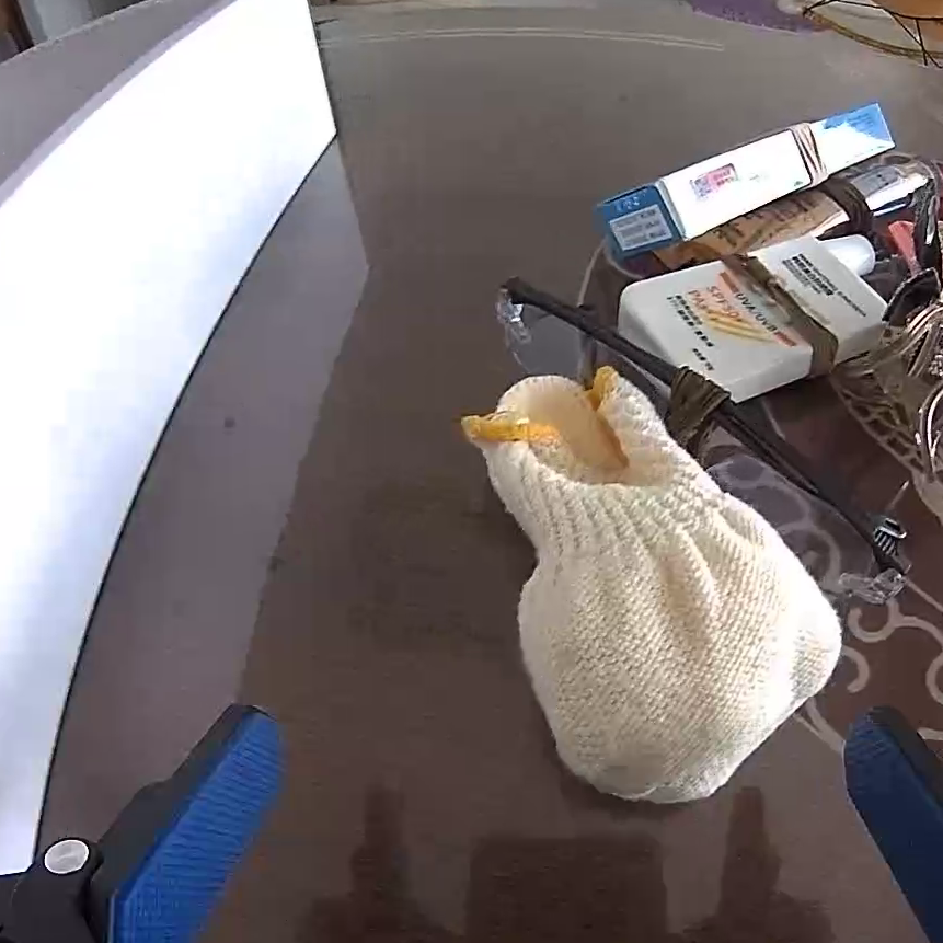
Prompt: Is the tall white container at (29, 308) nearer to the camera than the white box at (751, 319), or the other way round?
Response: It's the tall white container.

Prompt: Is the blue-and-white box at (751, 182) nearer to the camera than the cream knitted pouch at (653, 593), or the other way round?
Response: It's the cream knitted pouch.

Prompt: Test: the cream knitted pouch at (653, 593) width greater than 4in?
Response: no

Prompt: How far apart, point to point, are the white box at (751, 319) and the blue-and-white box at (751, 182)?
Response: About 56mm.

